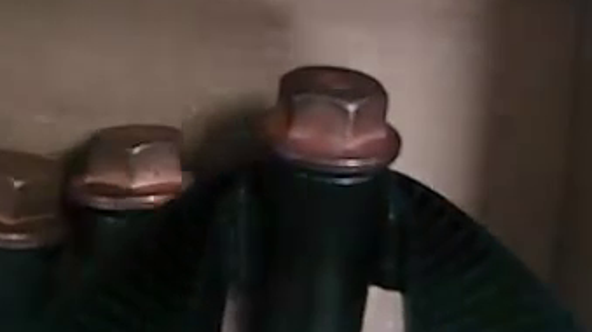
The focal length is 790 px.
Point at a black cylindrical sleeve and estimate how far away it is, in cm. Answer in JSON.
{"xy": [309, 254], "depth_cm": 11.4}
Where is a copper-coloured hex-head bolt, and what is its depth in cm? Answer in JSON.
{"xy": [329, 117], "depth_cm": 10.9}
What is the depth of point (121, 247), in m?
0.112
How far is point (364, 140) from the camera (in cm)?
11.0
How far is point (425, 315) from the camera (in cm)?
9.4
